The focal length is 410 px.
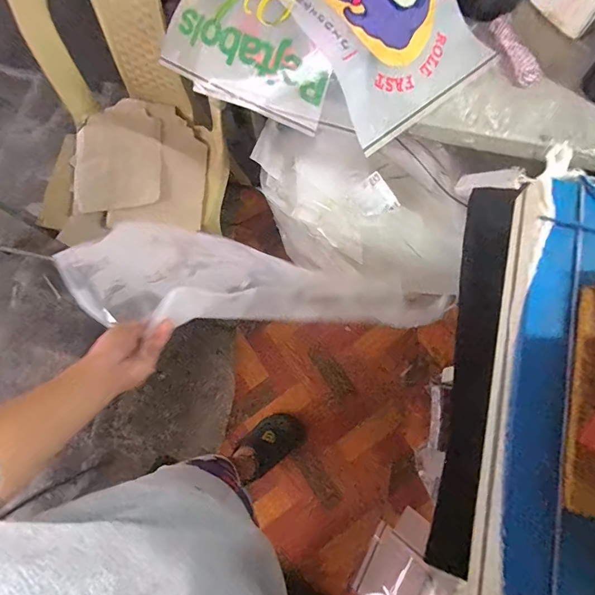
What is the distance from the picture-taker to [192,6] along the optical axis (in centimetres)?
70.3

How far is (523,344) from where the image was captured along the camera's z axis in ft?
1.066

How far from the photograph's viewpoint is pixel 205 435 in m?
1.311

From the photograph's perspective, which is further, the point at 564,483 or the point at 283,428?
the point at 283,428

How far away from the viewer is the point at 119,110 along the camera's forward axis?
1061mm

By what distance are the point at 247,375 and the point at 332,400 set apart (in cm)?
29.1

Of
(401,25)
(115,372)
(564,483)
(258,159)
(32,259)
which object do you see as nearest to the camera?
(564,483)

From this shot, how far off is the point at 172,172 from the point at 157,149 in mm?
63

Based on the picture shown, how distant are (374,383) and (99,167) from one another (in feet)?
3.297

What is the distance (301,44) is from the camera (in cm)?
63.6

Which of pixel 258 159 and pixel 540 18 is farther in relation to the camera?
pixel 258 159

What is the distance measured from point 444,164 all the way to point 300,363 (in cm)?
73.5

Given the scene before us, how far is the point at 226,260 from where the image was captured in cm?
57.8

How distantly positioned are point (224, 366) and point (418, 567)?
2.588 feet

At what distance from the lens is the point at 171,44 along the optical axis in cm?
74.2

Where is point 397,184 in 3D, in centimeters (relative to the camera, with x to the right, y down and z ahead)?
(24.4, -27.7, 100.7)

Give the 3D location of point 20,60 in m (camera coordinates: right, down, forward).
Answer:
(-1.201, -1.029, 1.777)

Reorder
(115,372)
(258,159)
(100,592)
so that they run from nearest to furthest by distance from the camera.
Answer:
(100,592), (115,372), (258,159)

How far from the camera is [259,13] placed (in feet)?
2.170

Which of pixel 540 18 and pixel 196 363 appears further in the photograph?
pixel 196 363

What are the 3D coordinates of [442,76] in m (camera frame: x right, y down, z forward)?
(0.241, -0.367, 0.680)

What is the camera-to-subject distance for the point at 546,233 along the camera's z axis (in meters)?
0.340

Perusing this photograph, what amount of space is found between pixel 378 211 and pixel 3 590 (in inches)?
34.56
